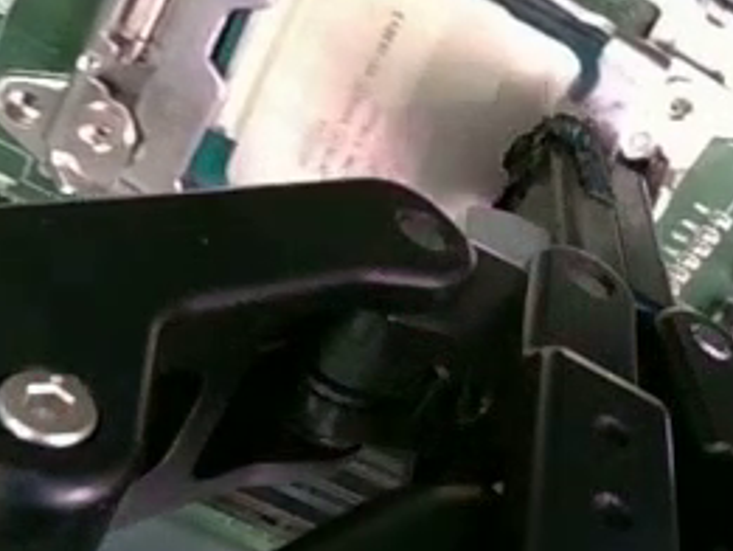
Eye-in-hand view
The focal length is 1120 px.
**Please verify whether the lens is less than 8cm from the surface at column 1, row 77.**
no

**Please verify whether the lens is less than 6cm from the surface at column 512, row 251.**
no

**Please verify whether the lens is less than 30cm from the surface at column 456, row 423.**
yes

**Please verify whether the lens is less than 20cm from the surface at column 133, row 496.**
yes

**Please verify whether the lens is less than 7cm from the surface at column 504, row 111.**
no

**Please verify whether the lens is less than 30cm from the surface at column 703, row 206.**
yes

